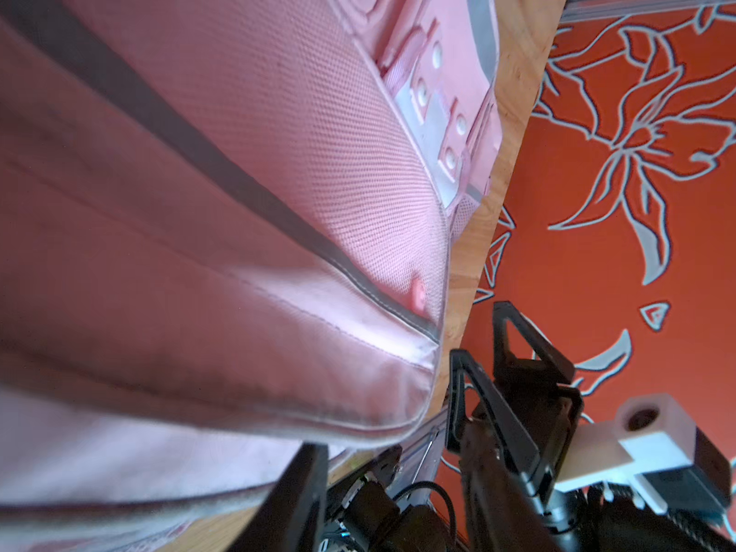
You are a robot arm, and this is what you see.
Prompt: Does the spot at pixel (441, 448) lie farther from the camera than the spot at pixel (615, 346)?
(a) No (b) Yes
Response: (b) Yes

Prompt: Let me know the depth of the spot at pixel (227, 73).
(a) 10.4 cm (b) 3.1 cm (c) 4.6 cm (d) 6.9 cm
Response: (a) 10.4 cm

Prompt: Tell me the distance from the camera to the spot at pixel (503, 443).
(a) 19.4 cm (b) 34.3 cm
Response: (a) 19.4 cm

Prompt: does the camera sit more than 40 cm from the spot at pixel (402, 288)
(a) No (b) Yes
Response: (a) No

Prompt: In this picture, how far from the camera is the spot at pixel (587, 304)?
(a) 15.3 cm (b) 50.9 cm (c) 27.9 cm (d) 93.1 cm
Response: (b) 50.9 cm

Prompt: Please report the distance between the lens and the spot at pixel (633, 456).
(a) 4.3 cm (b) 2.2 cm (c) 16.7 cm (d) 8.4 cm
Response: (c) 16.7 cm

